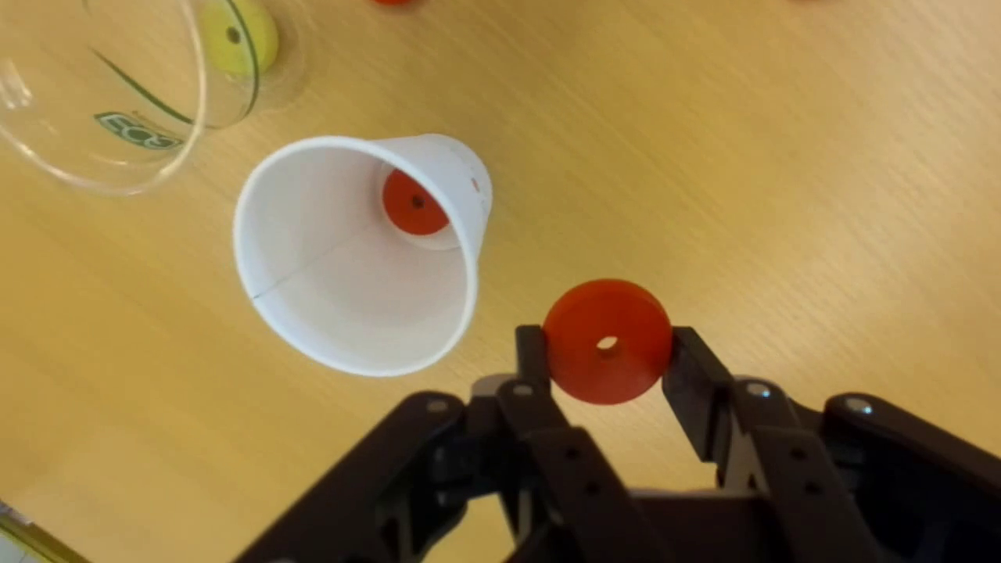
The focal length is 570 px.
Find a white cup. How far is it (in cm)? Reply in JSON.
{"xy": [360, 288], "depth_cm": 25.8}
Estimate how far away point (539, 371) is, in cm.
13.7
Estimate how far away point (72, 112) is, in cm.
22.2
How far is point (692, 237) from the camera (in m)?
0.287
